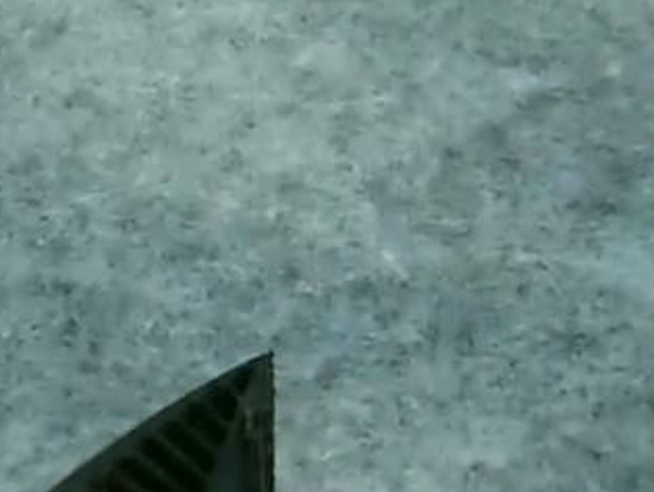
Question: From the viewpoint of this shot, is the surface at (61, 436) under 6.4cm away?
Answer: No

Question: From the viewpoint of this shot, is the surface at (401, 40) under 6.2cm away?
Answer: No

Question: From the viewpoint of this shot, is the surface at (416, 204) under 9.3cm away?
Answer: No

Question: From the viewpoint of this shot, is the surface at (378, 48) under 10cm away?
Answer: No

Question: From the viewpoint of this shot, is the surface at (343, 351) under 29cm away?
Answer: Yes

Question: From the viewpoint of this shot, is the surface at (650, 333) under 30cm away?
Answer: Yes

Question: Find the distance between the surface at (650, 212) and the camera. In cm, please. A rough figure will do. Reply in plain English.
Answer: Somewhere near 14cm.

